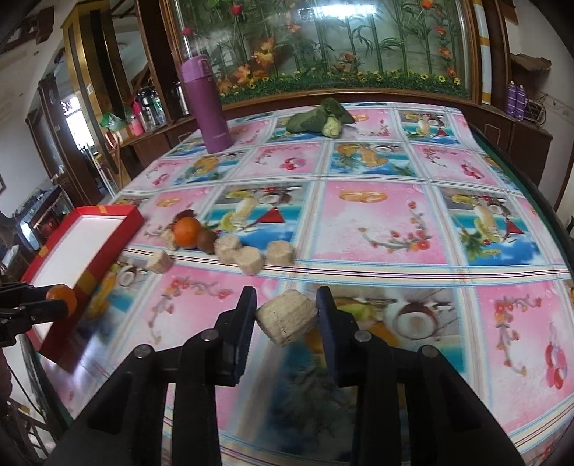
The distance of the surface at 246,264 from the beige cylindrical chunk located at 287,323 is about 3.7 inches.
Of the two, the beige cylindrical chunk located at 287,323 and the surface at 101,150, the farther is the surface at 101,150.
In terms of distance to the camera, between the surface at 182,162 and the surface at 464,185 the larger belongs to the surface at 182,162.
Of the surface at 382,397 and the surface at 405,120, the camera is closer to the surface at 382,397.
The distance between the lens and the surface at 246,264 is 7.3 inches.
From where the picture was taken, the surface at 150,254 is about 9.5 inches away.
